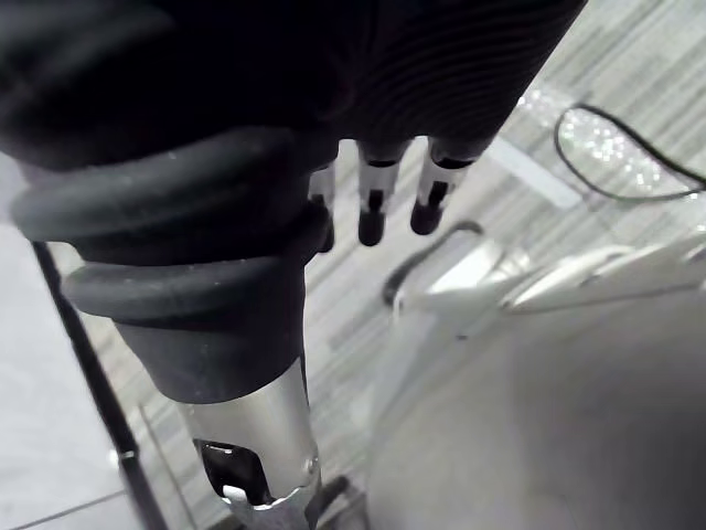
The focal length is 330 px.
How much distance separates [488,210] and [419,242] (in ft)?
0.391

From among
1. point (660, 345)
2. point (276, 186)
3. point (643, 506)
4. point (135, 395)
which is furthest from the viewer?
point (135, 395)

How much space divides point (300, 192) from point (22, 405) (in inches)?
35.95

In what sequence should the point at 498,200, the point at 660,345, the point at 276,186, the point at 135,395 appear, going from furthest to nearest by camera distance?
1. the point at 135,395
2. the point at 498,200
3. the point at 660,345
4. the point at 276,186

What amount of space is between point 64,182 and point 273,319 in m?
0.040

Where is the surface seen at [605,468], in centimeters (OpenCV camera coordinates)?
(11.4, 8.3, 14.3)

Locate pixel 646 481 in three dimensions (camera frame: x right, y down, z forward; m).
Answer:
(0.121, 0.081, 0.129)

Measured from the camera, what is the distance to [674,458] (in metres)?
0.127

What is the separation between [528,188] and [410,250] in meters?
0.206

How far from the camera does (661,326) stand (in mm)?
161

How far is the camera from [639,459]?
5.31 inches

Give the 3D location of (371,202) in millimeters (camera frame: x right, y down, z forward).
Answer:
(14, -39, 172)

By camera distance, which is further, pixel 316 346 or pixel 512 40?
pixel 316 346

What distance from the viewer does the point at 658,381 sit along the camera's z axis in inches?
5.70

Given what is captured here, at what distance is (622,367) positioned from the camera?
162mm

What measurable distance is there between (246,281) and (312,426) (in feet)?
1.988

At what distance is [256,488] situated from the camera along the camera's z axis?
89 mm

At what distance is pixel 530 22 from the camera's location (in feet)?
0.207

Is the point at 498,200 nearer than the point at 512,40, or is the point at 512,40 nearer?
the point at 512,40

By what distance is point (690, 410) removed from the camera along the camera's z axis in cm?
13.1

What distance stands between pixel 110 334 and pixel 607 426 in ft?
3.333

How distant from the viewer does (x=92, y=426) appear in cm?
73.0

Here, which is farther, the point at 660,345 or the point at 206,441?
the point at 660,345
